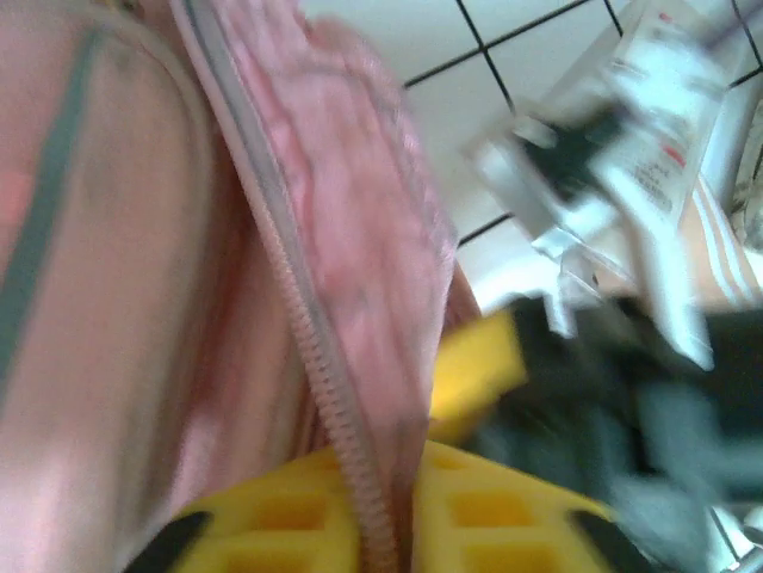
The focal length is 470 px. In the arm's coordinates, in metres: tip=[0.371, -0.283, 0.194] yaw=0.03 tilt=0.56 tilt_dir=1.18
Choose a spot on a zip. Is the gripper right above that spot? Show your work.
Zip: pixel (353, 448)
Spot straight below the gripper: (386, 461)
Offset right in the image ~ -0.011 m
Offset up in the image ~ 0.010 m
Image right, in the arm's axes = (cos(yaw), sin(yaw)) = (cos(0.03), sin(0.03)) = (1.000, 0.030)
Image up, in the arm's axes = (-sin(yaw), cos(yaw)) = (-0.030, 1.000)
Move = offset right * image right + offset up * image up = -0.011 * (1.000, 0.030) + 0.010 * (-0.030, 1.000) = (-0.011, 0.010) m
Goal = tip + move = (0.371, -0.283) + (-0.011, 0.010) = (0.360, -0.273) m
Distance to move = sqrt((-0.011)**2 + 0.010**2) = 0.015 m
Lined up (within 0.02 m)? 0.015 < 0.02, so yes
